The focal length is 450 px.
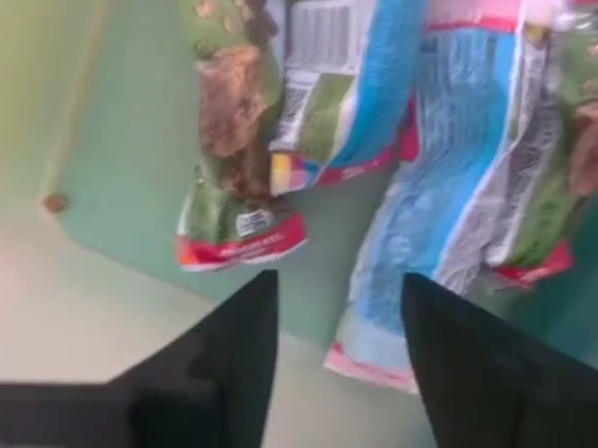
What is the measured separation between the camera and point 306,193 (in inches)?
5.67

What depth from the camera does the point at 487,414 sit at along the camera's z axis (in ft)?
0.212

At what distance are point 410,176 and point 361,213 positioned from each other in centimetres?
2.6

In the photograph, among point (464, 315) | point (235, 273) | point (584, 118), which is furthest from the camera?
point (235, 273)

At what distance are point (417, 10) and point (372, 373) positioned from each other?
112 millimetres

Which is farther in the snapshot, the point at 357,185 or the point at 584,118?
the point at 357,185

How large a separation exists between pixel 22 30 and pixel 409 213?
135 mm

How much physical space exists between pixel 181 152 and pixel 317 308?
0.072 metres

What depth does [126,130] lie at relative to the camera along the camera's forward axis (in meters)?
0.150

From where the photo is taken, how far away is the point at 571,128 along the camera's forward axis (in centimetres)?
11.0

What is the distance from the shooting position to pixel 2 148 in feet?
0.506

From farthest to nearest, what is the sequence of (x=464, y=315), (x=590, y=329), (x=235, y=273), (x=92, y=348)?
(x=92, y=348), (x=235, y=273), (x=590, y=329), (x=464, y=315)

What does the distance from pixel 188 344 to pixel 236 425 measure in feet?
0.045

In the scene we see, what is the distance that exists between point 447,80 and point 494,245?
0.046m

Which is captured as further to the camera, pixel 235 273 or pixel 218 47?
pixel 235 273

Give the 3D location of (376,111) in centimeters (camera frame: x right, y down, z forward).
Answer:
(1.9, -2.8, 11.1)

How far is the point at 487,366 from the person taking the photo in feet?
0.210

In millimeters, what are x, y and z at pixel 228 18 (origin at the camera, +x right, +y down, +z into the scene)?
(-18, -51, 109)

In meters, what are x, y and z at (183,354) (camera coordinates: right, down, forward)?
(-0.017, 0.019, 0.064)

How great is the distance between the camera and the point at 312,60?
109 millimetres

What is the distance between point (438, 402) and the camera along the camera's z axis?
8.2 centimetres

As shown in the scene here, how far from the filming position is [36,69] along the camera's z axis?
14.4cm
